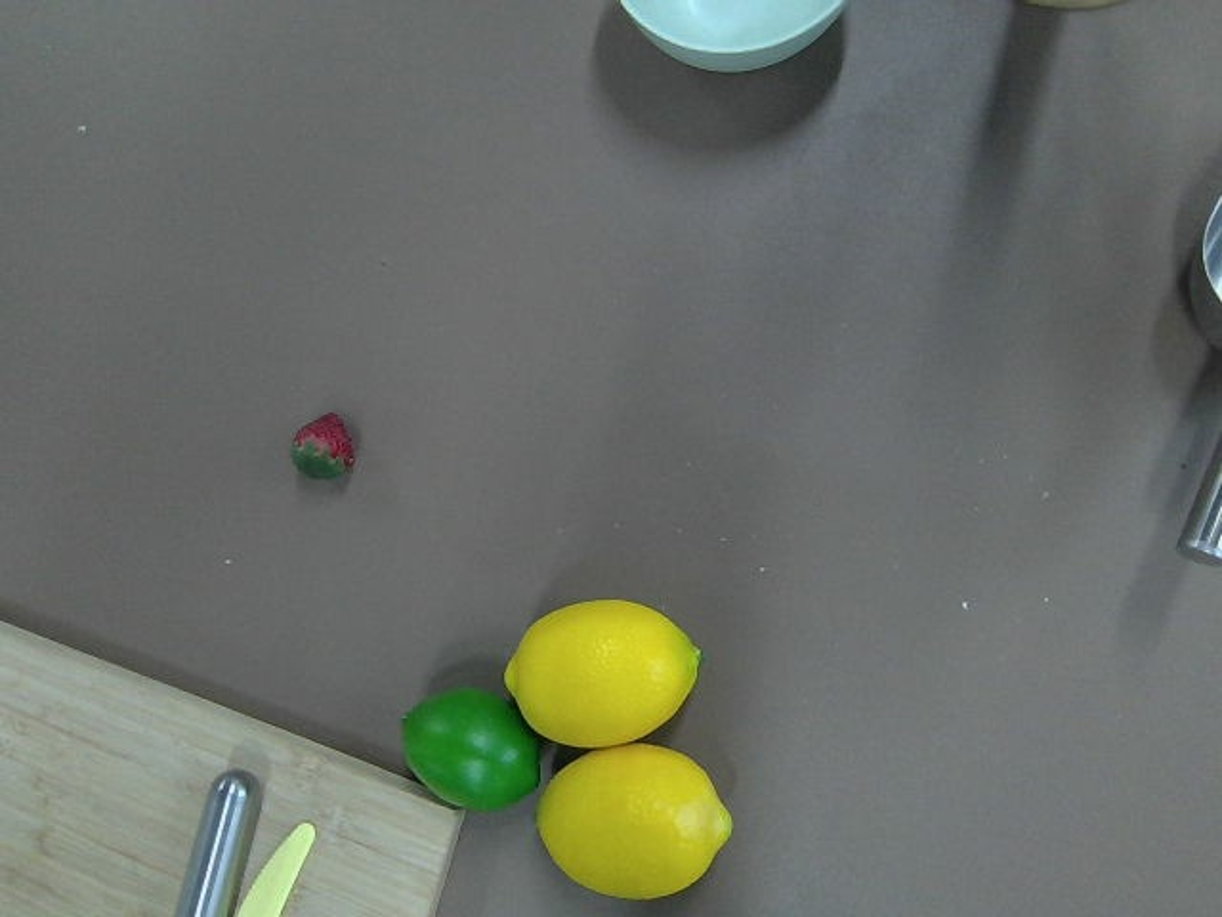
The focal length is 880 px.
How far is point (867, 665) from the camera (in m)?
0.431
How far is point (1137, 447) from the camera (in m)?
0.421
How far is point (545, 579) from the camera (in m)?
0.463
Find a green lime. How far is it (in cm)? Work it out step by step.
Pixel: (468, 744)
Edge pixels: (405, 748), (539, 748)
Size in pixels = 539 - 405 = 134 px
True size ≈ 6.4 cm
Distance from the camera = focal length × true size / size in pixels = 880 × 6.4 / 134 = 42.0 cm
